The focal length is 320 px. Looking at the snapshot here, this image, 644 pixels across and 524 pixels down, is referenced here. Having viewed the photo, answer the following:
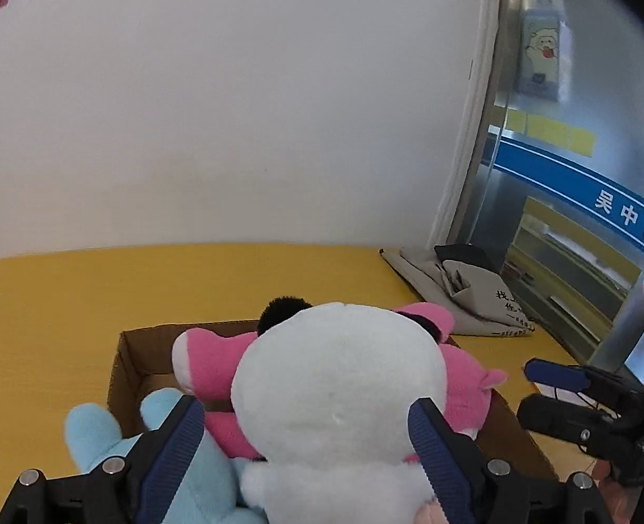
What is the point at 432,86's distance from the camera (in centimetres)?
75.8

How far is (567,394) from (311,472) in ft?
2.00

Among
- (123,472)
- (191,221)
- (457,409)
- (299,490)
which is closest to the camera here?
(123,472)

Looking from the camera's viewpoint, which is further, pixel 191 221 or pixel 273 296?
pixel 191 221

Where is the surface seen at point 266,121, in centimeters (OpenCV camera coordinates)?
(-11.9, -32.3, 67.6)

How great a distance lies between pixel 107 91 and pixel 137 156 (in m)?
0.18

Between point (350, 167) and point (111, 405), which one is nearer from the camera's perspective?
point (111, 405)

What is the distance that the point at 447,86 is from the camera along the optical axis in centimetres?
77.2

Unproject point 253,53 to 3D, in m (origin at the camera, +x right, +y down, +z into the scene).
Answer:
(-0.140, -0.464, 0.590)

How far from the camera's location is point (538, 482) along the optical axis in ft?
0.20

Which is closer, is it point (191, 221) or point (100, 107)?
point (100, 107)

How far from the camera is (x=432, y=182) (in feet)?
2.98

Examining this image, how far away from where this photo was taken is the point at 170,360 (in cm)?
34.5

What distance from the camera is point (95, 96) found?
1.631 ft

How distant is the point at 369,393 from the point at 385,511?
3.05 inches

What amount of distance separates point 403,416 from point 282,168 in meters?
0.67

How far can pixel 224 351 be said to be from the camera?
0.28 meters

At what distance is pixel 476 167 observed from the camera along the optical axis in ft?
2.96

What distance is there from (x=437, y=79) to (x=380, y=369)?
0.86m

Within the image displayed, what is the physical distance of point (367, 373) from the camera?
0.17m

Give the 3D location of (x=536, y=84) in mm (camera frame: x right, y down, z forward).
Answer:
(634, -559, 694)

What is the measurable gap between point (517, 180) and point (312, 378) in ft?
3.06

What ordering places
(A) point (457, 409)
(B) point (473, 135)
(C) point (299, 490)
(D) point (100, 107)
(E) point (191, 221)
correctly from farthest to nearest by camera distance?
(B) point (473, 135) → (E) point (191, 221) → (D) point (100, 107) → (A) point (457, 409) → (C) point (299, 490)
